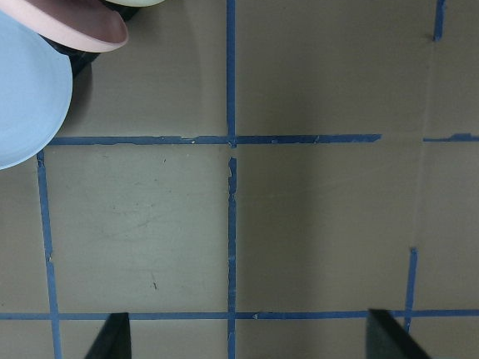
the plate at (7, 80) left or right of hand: left
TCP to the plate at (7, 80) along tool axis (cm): 30.1
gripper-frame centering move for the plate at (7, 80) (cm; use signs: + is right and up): (-25.4, 14.2)
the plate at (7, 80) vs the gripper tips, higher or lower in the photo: higher
